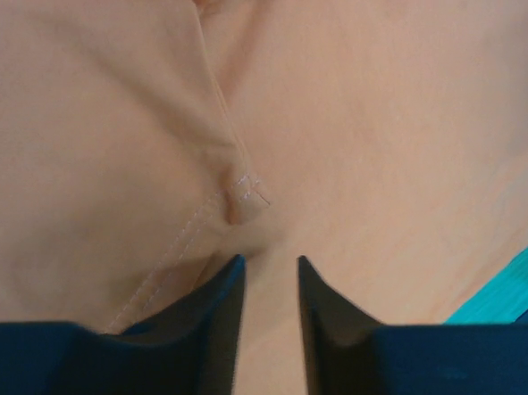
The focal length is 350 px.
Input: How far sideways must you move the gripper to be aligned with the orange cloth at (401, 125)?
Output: It comes to 2.7 inches right.
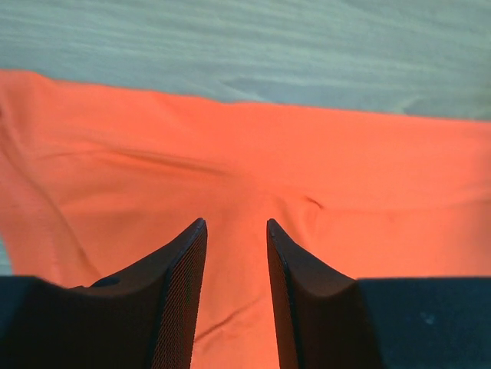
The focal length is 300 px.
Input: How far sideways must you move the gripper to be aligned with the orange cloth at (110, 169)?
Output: It comes to 3.6 inches left.
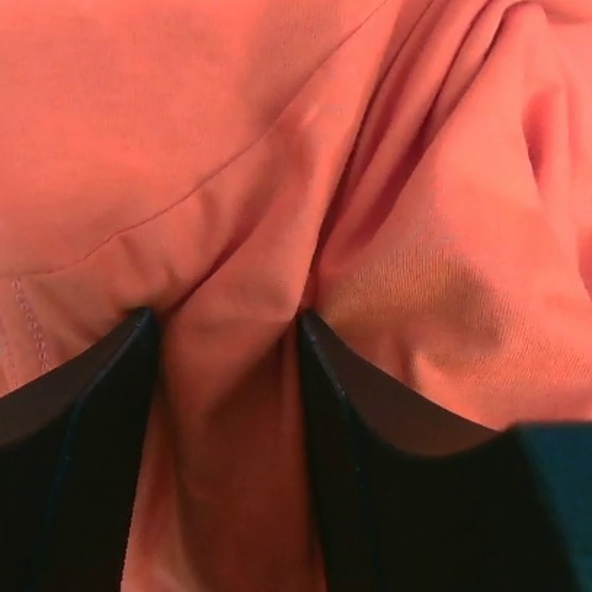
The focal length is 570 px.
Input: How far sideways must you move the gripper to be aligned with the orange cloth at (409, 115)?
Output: It comes to 1.8 inches right.
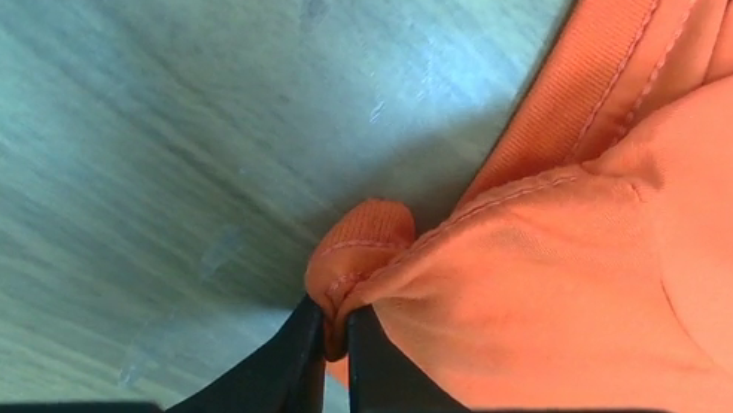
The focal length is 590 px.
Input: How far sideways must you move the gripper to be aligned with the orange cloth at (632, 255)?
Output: It comes to 3.3 inches right.
